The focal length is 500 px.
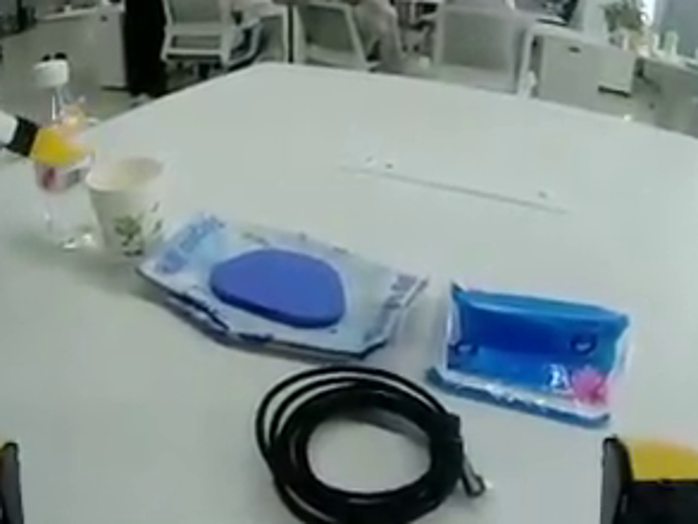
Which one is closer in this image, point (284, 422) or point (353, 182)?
point (284, 422)

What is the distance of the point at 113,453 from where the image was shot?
253mm

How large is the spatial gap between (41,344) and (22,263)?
5.24 inches

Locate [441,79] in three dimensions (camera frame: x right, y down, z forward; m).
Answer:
(0.440, -0.835, 2.194)

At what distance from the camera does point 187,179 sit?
580 mm

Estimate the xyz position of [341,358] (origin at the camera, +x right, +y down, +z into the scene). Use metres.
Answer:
(-0.004, 0.066, 0.338)

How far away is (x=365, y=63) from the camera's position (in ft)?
7.86

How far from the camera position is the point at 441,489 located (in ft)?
0.77

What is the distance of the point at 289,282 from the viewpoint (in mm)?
392

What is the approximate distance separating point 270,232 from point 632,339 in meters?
0.33

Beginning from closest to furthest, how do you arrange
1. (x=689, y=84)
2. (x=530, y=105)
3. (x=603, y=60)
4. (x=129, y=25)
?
(x=530, y=105) < (x=689, y=84) < (x=603, y=60) < (x=129, y=25)

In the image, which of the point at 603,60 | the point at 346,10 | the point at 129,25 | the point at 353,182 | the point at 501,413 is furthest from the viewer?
the point at 129,25

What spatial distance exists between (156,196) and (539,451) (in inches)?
13.70

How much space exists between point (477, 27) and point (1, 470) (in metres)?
2.56

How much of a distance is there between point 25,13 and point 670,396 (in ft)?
20.93

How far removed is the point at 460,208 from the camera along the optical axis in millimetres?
554

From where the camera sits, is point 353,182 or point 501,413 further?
point 353,182

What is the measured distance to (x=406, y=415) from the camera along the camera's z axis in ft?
0.95

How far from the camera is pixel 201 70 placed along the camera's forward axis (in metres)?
2.99

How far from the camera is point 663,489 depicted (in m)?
0.08

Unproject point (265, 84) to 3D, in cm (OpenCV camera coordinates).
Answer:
(-17.5, -37.9, 101.8)

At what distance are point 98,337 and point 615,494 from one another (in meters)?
0.35

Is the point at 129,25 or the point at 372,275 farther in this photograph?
the point at 129,25
